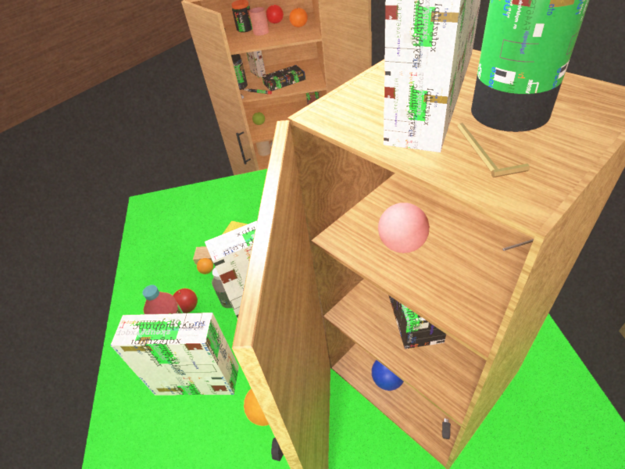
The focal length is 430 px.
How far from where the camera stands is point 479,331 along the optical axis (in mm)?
486

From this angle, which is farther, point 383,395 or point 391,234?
point 383,395

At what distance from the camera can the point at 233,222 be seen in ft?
3.97

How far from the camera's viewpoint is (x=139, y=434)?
848mm

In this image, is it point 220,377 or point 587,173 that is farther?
point 220,377

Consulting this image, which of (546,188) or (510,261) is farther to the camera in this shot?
(510,261)

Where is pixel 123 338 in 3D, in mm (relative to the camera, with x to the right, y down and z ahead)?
(-337, 185, 760)

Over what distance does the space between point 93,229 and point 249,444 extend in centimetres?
199.0

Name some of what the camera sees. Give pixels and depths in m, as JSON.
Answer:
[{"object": "ball", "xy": [403, 227], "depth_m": 0.533}, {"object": "hex key", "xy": [487, 159], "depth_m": 0.379}, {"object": "box", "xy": [177, 353], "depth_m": 0.765}]

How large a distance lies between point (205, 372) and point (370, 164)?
50.3 centimetres

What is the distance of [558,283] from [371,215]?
10.59 inches

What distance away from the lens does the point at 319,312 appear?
724 mm

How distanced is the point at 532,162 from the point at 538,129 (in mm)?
56

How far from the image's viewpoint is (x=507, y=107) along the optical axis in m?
0.40

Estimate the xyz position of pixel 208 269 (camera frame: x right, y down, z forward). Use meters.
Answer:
(-0.267, 0.090, 1.099)

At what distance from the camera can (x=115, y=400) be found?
0.90 m

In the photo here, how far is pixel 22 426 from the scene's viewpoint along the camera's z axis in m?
1.65

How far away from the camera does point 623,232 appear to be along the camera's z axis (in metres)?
1.98
